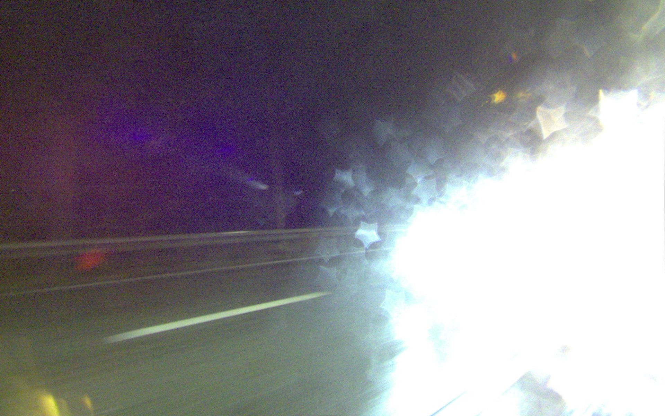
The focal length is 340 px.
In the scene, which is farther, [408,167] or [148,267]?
[408,167]

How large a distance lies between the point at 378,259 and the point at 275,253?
124 inches

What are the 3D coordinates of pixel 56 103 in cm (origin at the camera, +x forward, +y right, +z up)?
(925, -731, 259)

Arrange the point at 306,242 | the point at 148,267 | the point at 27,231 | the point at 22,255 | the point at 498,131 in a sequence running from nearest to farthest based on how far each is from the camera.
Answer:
the point at 22,255, the point at 148,267, the point at 27,231, the point at 306,242, the point at 498,131

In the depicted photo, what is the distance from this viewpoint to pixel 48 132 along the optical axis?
9.31 m

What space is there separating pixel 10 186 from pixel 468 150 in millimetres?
58865

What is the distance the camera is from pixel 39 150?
10.2 meters

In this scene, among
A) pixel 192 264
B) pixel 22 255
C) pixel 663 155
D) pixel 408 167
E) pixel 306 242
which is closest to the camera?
pixel 22 255

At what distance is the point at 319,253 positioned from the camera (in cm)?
1045

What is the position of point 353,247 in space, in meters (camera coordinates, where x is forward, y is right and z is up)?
(11.93, 0.89, -1.44)

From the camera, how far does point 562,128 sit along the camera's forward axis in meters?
25.7

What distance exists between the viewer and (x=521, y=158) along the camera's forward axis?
33103mm

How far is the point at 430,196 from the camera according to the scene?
2222cm

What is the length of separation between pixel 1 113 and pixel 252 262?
6.92 meters

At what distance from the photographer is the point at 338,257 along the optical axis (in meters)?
10.2

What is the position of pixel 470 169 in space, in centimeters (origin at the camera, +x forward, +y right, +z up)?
(5095, 2117, 499)

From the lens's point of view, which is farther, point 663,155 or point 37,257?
point 663,155

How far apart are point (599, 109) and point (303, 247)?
89.0 ft

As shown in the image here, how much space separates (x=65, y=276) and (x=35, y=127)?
4371mm

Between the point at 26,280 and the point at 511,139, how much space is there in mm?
33270

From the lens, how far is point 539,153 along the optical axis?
28.1 meters

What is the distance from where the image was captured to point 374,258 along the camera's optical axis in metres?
9.91

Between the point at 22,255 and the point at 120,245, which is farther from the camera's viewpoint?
the point at 120,245
